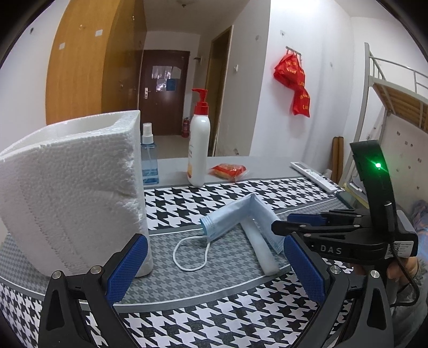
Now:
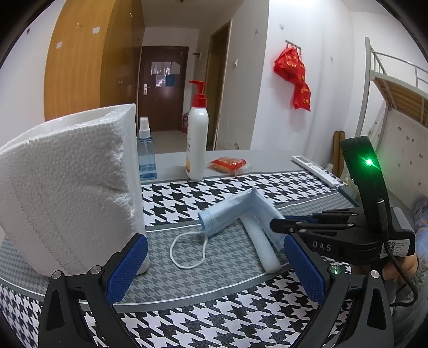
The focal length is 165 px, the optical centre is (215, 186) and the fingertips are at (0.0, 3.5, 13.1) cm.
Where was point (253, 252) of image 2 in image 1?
[252, 255]
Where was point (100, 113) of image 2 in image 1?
[107, 119]
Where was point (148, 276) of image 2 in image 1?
[151, 278]
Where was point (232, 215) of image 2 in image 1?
[232, 220]
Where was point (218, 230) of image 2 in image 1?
[220, 235]
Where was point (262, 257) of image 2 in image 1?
[261, 260]
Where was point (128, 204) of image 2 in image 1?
[137, 209]
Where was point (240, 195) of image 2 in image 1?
[240, 201]
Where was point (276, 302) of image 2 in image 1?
[274, 303]
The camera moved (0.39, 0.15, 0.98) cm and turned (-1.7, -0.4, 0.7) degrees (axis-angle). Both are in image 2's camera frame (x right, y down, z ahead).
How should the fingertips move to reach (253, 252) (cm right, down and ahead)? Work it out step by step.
Match in image 1: (252, 255)
Lens distortion: small
With the camera's turn undone = (252, 255) rotated by (1.7, 0.4, -0.7) degrees = (254, 249)
Shift in y = 249 - 252 = -3 px, too small to triangulate
Estimated depth ~ 20.2 cm
Right of the camera ~ 5.0 cm
Down from the camera ~ 8.8 cm
Offset = (right, down, depth) - fingertips = (5.0, 8.8, 20.2) - (0.0, 3.5, 13.1) = (5.0, 5.3, 7.1) cm
Would closing now pinch that exact spot? no
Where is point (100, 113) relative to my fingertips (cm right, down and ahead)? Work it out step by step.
Match in image 1: (107, 119)
Lens distortion: too large to triangulate
Estimated depth ~ 17.6 cm
Right of the camera ~ -16.4 cm
Down from the camera ~ -10.4 cm
Offset = (right, down, depth) - fingertips = (-16.4, -10.4, 17.6) - (0.0, 3.5, 13.1) = (-16.4, -13.9, 4.5) cm
Would closing now pinch that exact spot? no
